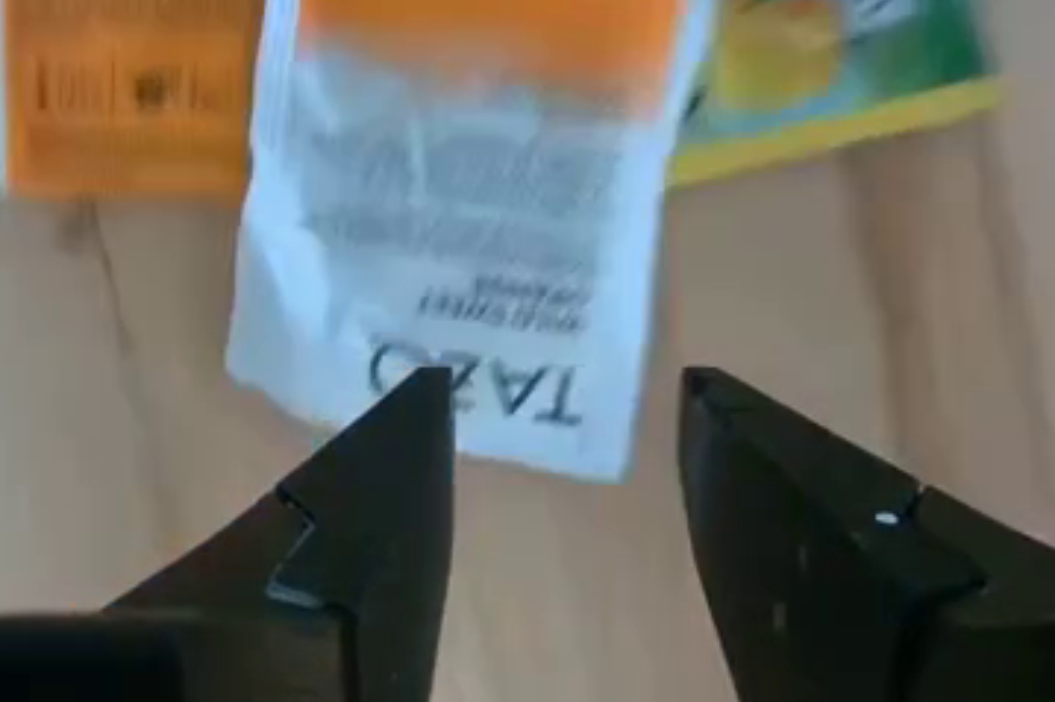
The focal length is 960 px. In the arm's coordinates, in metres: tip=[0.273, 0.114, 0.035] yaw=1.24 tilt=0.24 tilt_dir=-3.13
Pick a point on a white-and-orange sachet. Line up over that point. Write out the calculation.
White-and-orange sachet: pixel (456, 183)
Where the gripper would land: (584, 351)
Gap right in the image: about -0.019 m
Gap up in the image: about 0.025 m
Image right, in the arm's axes = (cos(yaw), sin(yaw)) = (cos(1.24), sin(1.24)) = (0.325, 0.946)
Image up, in the arm's axes = (-sin(yaw), cos(yaw)) = (-0.946, 0.325)
Move = gap right * image right + gap up * image up = -0.019 * (0.325, 0.946) + 0.025 * (-0.946, 0.325) = (-0.030, -0.010) m
New position = tip + move = (0.273, 0.114) + (-0.030, -0.010) = (0.243, 0.104) m
Length of the move = sqrt((-0.030)^2 + (-0.010)^2) = 0.032 m
Lined up before the move (within 0.02 m)? 0.032 >= 0.02, so no
